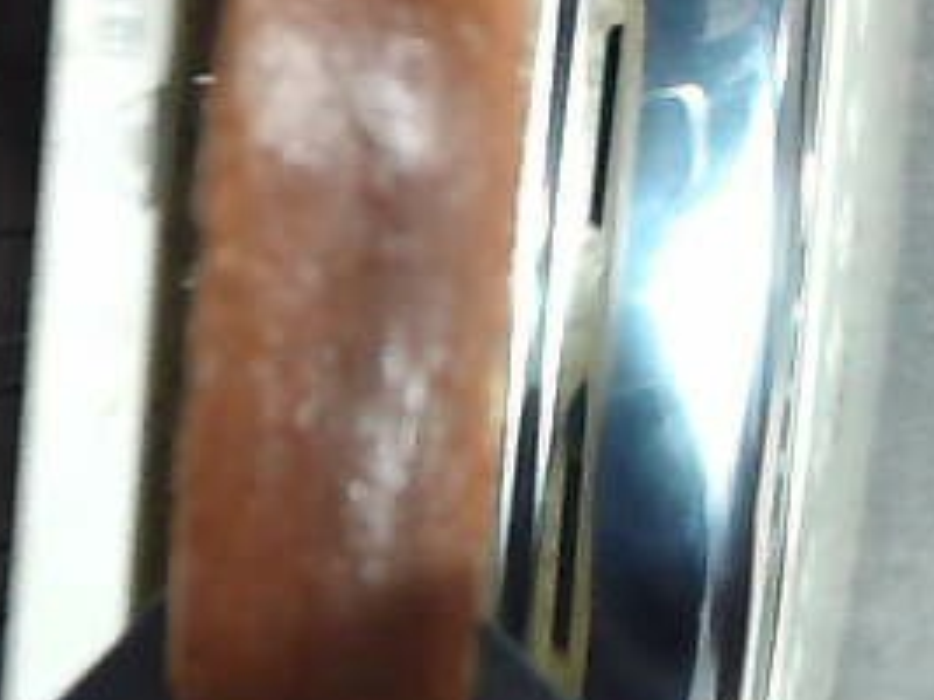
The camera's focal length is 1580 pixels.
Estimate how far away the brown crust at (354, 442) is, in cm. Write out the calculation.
True span ≈ 1.7 cm
Edges: (180, 428), (494, 454)
Apparent span = √((494 − 180)² + (454 − 428)²) = 315 px
Depth = focal length × true span / apparent span = 1580 × 1.7 / 315 = 8.5 cm
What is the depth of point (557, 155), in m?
0.17
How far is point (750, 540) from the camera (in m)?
0.16
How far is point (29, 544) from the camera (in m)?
0.20
